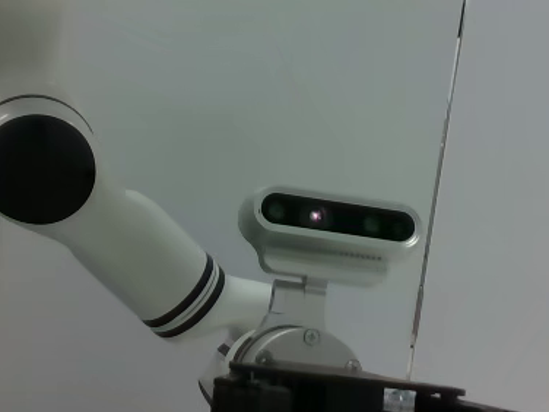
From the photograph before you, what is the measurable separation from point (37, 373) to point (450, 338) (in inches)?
15.00

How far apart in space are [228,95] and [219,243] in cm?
13.4

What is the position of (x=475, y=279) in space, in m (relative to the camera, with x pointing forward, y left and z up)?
(0.792, -0.179, -0.066)

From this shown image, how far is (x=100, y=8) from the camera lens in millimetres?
782

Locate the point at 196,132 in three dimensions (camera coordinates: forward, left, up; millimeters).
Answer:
(792, 70, 66)

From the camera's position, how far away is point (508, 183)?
78.2cm

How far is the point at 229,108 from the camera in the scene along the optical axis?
788 millimetres

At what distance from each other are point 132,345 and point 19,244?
13.9 centimetres

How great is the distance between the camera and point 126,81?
2.588 ft

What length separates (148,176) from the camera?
2.621 ft

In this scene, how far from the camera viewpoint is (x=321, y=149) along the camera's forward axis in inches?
30.98

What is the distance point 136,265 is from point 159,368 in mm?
348

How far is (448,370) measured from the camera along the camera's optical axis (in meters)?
0.804

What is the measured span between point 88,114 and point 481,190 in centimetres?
35.7

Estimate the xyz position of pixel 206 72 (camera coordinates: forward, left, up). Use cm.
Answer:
(78.4, 6.1, 11.9)

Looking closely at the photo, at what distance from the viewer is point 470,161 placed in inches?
30.76

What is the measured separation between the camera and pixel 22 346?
0.829 m

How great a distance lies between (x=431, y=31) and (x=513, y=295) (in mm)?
246
